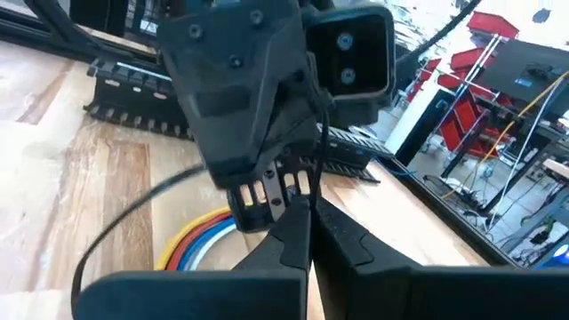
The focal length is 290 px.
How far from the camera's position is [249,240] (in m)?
0.239

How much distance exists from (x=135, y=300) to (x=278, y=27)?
0.107m

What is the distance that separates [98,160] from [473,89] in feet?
12.187

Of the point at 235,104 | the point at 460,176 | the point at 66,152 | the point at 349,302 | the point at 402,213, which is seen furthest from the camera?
the point at 460,176

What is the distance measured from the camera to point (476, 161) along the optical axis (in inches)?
124.39

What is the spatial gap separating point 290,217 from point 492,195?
363.4cm

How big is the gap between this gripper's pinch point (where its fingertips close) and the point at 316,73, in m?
0.070

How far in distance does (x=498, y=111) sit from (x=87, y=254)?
3.591 metres

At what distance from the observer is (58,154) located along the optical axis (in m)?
0.235

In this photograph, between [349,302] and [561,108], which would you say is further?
[561,108]

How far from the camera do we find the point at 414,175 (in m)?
0.515

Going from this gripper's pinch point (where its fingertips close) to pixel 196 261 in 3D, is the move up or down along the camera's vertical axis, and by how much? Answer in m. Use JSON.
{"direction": "down", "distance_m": 0.052}

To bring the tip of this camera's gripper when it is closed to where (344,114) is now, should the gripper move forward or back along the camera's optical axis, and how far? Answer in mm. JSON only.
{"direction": "forward", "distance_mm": 43}

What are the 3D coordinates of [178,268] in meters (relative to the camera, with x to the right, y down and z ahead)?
(-0.069, 0.070, 0.187)

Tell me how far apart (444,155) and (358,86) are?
12.559ft

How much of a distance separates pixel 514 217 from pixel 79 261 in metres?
3.489

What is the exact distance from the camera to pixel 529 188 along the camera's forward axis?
265.2cm

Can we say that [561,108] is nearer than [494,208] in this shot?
Yes

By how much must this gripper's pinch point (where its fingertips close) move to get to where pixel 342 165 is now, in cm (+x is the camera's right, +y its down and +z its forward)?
(8.2, -1.0, 34.7)

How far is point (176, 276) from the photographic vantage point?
34mm

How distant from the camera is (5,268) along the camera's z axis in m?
0.149

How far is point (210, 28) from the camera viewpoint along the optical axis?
0.116 metres

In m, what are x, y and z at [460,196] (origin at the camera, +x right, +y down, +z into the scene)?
(1.941, 0.403, 3.142)

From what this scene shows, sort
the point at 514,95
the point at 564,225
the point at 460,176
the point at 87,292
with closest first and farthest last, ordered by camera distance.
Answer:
1. the point at 87,292
2. the point at 564,225
3. the point at 514,95
4. the point at 460,176

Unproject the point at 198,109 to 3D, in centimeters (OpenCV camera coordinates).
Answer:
(-2.8, -1.7, 9.5)

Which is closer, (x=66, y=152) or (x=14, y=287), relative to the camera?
(x=14, y=287)

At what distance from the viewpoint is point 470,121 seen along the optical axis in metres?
3.178
